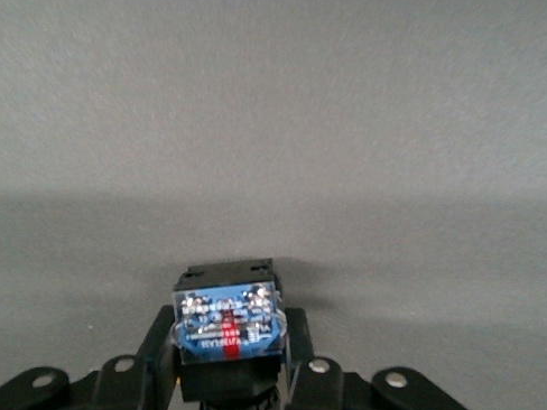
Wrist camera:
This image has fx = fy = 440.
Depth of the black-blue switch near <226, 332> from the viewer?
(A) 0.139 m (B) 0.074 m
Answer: (A) 0.139 m
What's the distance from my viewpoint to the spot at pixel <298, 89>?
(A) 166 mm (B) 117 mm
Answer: (A) 166 mm
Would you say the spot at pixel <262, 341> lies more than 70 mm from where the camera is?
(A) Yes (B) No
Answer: (A) Yes
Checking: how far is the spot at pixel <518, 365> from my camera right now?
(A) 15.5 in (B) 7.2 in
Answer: (B) 7.2 in
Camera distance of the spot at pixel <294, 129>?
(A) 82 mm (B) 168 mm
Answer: (B) 168 mm
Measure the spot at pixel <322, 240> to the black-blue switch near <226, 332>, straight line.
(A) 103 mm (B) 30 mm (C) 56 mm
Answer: (C) 56 mm
